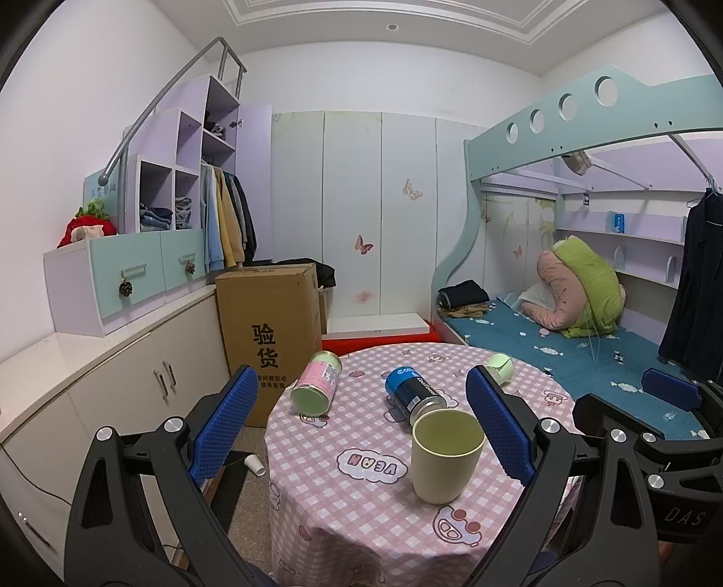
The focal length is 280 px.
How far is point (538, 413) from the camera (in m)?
0.38
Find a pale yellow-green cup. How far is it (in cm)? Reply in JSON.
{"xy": [448, 439], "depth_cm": 28.4}
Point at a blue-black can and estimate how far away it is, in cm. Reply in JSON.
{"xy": [407, 388], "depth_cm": 42.1}
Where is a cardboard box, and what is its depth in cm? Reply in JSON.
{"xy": [267, 306], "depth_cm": 117.7}
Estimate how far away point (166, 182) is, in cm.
91.5
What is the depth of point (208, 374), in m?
1.04
